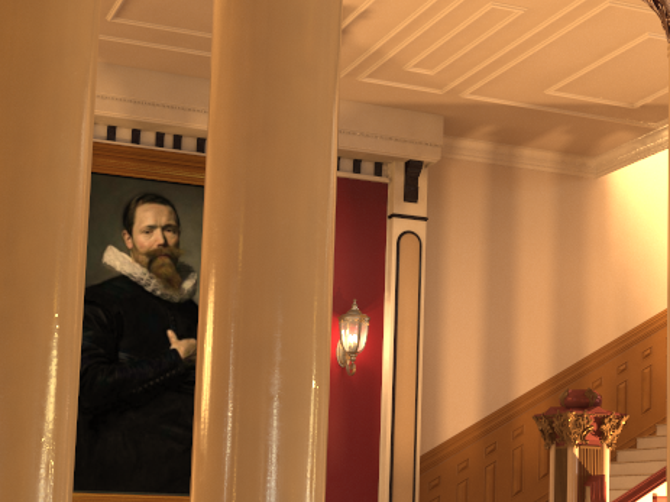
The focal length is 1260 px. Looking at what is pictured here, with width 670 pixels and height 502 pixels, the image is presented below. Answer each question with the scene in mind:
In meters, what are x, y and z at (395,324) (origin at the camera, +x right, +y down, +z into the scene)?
(0.61, 0.72, 12.23)

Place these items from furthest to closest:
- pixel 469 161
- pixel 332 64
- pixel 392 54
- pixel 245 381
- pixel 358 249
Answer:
pixel 469 161
pixel 358 249
pixel 392 54
pixel 332 64
pixel 245 381

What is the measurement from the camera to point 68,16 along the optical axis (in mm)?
2243

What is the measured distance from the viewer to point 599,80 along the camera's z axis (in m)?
11.5

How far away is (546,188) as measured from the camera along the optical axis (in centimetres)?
1362

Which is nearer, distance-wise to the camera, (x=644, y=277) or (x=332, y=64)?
(x=332, y=64)

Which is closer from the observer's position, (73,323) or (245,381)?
(73,323)

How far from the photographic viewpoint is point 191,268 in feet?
38.2

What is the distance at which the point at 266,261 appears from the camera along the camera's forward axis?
3.18 m

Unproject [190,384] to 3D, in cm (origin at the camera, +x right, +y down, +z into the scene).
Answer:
(-129, 122, 1141)

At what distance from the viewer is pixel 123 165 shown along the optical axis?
11.5 meters

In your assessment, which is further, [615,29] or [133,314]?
[133,314]

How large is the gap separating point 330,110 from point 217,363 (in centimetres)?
73

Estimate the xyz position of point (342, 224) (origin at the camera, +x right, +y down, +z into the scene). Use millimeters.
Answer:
(76, -242, 12333)

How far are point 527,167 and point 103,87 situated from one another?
186 inches

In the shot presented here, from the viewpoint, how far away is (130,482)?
36.2 feet

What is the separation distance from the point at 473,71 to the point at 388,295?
2.35 metres

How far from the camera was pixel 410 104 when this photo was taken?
1225 cm

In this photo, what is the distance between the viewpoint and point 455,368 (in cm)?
1280

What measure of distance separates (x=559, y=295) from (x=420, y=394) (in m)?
2.17

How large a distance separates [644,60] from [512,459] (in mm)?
4233

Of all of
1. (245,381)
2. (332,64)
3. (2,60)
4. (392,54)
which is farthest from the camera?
(392,54)

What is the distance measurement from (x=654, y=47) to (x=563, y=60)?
0.76 metres
